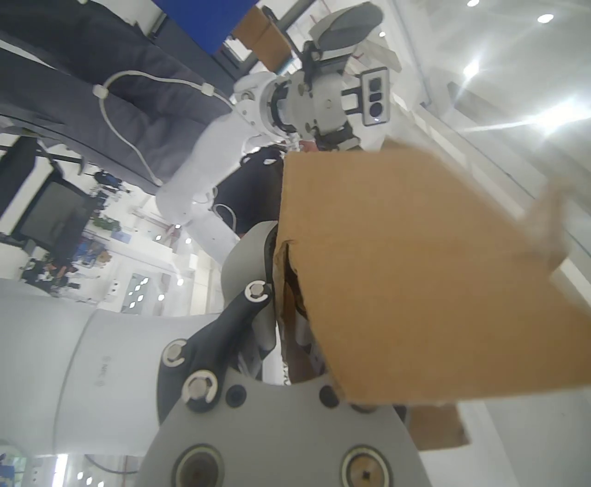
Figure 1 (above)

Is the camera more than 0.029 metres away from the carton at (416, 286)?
Yes.
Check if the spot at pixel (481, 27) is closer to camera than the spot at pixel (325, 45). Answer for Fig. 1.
No.
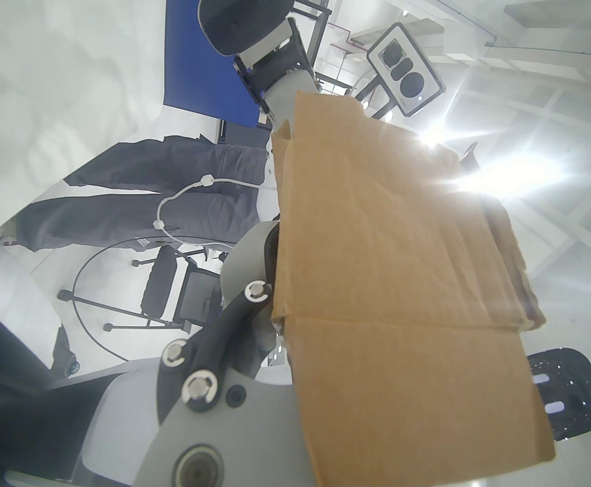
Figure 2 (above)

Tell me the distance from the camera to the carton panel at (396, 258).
Approx. 0.076 metres.
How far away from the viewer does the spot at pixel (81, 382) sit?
Approx. 0.429 metres.
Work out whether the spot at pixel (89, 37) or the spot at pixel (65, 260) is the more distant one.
The spot at pixel (65, 260).
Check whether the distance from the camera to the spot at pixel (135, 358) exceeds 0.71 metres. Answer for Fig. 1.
No.
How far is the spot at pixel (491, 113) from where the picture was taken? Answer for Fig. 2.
Approx. 4.470 metres.
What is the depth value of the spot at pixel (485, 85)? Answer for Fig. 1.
Approx. 4.247 metres.
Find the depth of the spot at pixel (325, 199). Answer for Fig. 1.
Approx. 0.088 metres.
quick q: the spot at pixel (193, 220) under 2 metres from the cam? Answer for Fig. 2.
Yes.
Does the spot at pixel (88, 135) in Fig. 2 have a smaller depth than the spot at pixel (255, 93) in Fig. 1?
Yes.
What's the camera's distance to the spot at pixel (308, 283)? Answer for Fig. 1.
Approx. 0.072 metres.
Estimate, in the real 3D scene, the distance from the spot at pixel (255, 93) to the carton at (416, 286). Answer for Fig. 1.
Approx. 0.335 metres.
